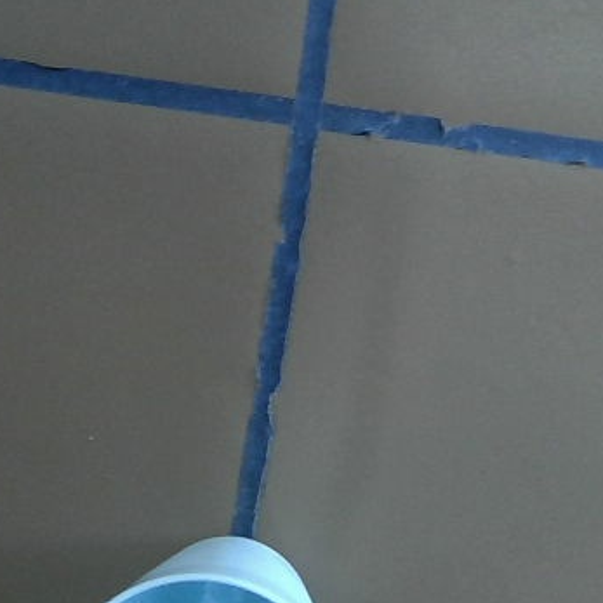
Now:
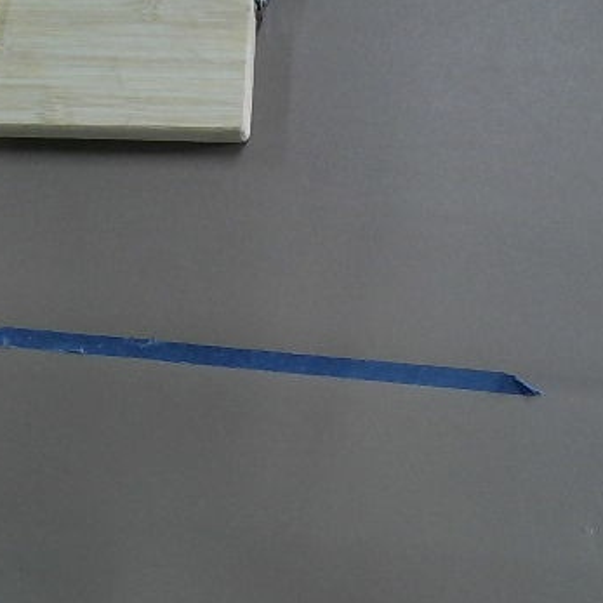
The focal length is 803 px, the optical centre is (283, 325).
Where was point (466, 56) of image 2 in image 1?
out of view
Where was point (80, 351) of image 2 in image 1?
[584, 163]
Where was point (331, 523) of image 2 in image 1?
out of view
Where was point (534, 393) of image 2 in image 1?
out of view
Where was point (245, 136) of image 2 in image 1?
out of view
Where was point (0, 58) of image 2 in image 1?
out of view
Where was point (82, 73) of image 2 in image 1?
out of view
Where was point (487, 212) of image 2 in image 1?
out of view
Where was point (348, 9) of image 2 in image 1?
out of view
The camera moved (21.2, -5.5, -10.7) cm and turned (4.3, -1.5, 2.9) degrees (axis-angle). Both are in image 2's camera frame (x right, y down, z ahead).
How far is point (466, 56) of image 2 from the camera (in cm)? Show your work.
In image 1: out of view, so can't triangulate
Depth by eye ≈ 39.8 cm
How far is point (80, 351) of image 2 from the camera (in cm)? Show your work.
In image 1: (584, 163)
Lens distortion: small
Corrected for the turn = (584, 163) rotated by (-4.3, 1.5, -2.9) degrees = (597, 208)
Parallax in x = 597 - 80 = 517 px
Pixels from centre = 597 - 283 = 314 px
Depth = (focal length · move right - pixels from centre · move ahead) / parallax = (803 · 21.2 - 314 · (-10.7)) / 517 = (17023.6 - (-3359.8)) / 517 = 20383.4 / 517 = 39.4 cm
